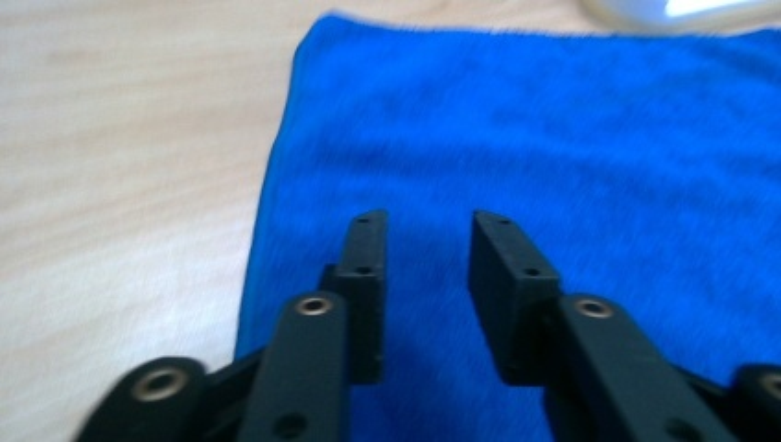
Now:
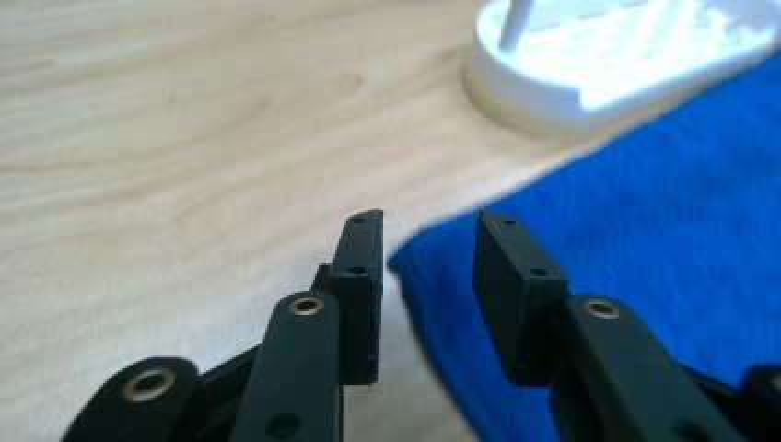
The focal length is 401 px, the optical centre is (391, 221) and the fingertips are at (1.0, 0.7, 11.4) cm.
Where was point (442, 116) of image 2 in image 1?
[564, 18]
